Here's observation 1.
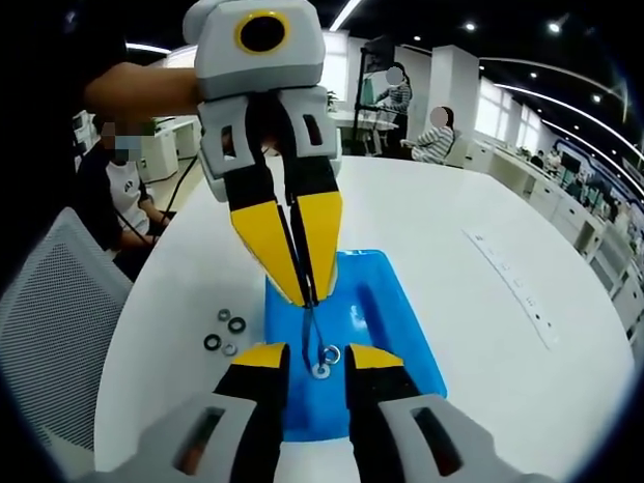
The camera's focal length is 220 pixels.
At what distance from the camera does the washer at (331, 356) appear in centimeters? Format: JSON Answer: {"result_cm": 18.2}
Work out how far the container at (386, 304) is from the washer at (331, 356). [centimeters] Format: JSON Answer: {"result_cm": 7.4}
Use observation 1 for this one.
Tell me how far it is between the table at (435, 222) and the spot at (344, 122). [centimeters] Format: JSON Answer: {"result_cm": 187.3}
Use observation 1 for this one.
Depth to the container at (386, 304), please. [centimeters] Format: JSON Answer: {"result_cm": 20.5}
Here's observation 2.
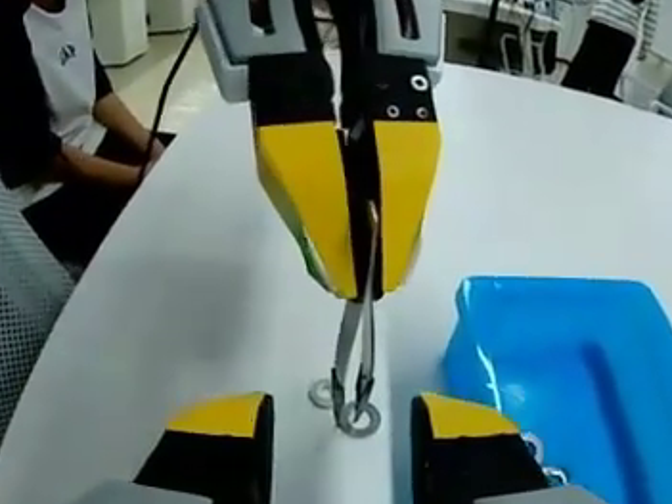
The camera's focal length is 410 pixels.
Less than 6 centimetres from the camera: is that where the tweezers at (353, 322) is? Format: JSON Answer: {"result": false}
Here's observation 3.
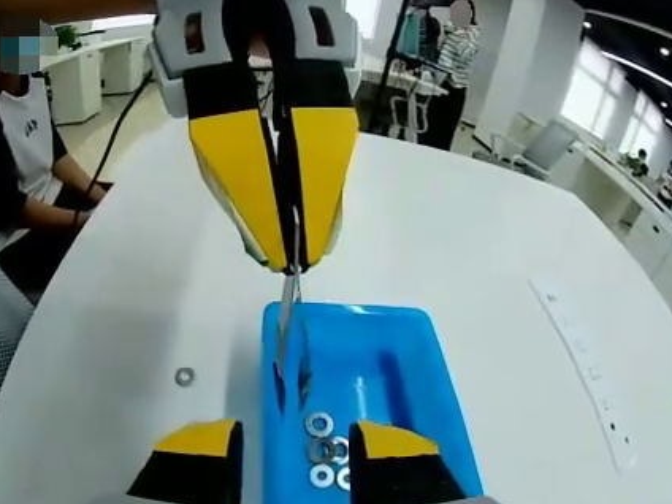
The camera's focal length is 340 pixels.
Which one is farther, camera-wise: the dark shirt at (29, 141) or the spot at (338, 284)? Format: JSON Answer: {"result": "dark shirt at (29, 141)"}
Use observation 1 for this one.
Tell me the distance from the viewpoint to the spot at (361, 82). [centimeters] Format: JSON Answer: {"result_cm": 146.8}
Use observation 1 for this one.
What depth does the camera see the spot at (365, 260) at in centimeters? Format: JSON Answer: {"result_cm": 23.1}
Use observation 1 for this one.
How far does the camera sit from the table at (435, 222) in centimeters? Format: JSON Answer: {"result_cm": 39.2}
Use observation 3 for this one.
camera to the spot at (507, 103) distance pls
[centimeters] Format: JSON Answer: {"result_cm": 335.0}
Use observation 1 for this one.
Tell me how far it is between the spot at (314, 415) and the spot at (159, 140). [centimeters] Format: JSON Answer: {"result_cm": 342.2}
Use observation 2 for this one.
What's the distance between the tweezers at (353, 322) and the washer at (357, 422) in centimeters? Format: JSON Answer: {"result_cm": 8.5}
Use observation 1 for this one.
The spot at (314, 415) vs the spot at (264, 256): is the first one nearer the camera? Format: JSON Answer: {"result": false}
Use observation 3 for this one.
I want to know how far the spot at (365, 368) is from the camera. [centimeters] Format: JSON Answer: {"result_cm": 25.4}
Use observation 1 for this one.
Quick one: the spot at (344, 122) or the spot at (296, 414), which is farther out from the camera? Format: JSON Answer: {"result": "spot at (344, 122)"}
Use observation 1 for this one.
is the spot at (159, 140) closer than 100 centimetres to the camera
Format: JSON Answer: {"result": false}
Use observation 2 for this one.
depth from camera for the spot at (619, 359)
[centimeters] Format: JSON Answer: {"result_cm": 18.7}
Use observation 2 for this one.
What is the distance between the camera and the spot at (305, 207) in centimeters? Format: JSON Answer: {"result_cm": 9.9}
